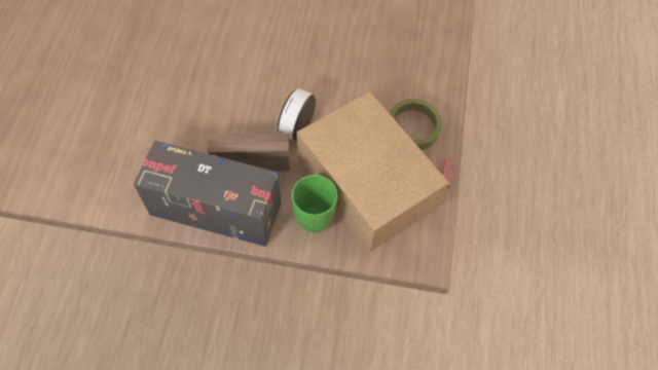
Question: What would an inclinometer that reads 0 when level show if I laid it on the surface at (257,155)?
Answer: 88°

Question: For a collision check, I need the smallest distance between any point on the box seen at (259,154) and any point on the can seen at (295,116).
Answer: 0.4 inches

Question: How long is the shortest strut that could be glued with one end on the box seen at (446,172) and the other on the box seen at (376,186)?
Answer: 1.0 inches

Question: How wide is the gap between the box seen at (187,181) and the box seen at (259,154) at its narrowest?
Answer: 0.9 inches

